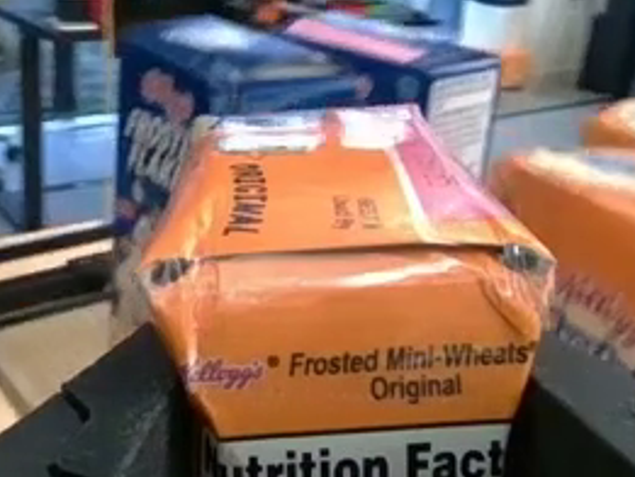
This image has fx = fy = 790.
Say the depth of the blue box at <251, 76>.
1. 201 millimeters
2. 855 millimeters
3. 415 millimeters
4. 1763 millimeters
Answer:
1. 201 millimeters
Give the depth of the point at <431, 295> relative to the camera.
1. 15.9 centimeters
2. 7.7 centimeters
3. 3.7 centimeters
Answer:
2. 7.7 centimeters
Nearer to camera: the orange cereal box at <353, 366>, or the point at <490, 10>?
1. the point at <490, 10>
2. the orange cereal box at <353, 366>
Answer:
2. the orange cereal box at <353, 366>
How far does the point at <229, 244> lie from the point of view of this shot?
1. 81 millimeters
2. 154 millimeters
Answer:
1. 81 millimeters
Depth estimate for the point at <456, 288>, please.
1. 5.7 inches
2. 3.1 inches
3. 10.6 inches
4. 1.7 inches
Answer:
2. 3.1 inches
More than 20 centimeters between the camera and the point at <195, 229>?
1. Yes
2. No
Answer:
2. No
